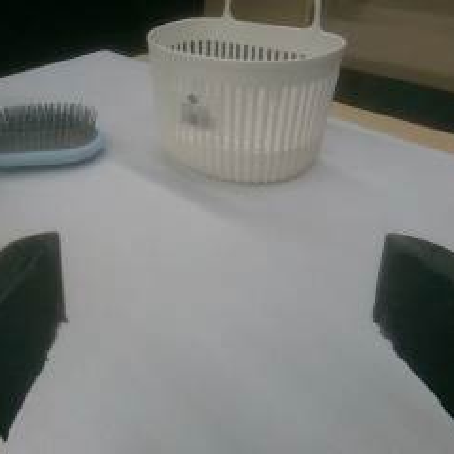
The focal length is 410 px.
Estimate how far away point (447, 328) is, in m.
0.077
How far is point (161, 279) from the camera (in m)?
0.273
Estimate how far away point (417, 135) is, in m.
0.454
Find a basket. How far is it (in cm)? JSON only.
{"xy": [243, 72], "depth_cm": 29.9}
